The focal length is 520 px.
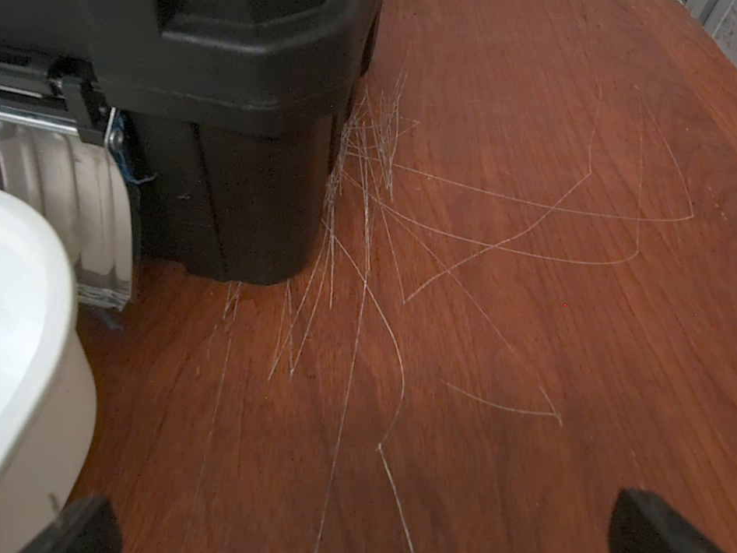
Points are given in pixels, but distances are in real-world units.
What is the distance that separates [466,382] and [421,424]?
0.023 m

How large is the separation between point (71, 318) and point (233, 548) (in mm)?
79

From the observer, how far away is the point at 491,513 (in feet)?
0.552

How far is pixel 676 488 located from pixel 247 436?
0.141 metres

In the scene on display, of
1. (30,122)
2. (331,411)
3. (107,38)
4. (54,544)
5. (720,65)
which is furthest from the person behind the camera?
(720,65)

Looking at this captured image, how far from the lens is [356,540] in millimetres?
161

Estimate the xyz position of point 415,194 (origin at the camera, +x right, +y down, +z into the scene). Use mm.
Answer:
(22, -36, 242)

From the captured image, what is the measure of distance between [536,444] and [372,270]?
3.34 inches

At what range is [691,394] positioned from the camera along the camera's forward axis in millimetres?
196

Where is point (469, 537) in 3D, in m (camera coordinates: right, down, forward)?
(0.030, 0.072, 0.164)

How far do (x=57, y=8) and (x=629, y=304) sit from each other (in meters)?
0.216

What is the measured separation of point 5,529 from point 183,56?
0.099 meters

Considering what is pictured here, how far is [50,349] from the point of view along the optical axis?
114mm

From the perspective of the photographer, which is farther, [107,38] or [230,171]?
[230,171]

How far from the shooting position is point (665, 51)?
32.4 centimetres

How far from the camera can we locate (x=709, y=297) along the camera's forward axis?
0.728ft

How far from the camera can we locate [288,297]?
8.05 inches

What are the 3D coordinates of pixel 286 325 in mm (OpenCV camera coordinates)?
(-31, 16, 198)

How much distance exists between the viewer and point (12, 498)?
0.108 metres

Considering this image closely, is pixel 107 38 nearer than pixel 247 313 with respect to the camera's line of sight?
Yes

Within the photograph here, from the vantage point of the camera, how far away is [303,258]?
200 millimetres

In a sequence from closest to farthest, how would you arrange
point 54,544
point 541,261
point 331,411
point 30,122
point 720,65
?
1. point 54,544
2. point 30,122
3. point 331,411
4. point 541,261
5. point 720,65

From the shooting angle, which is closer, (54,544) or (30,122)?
(54,544)
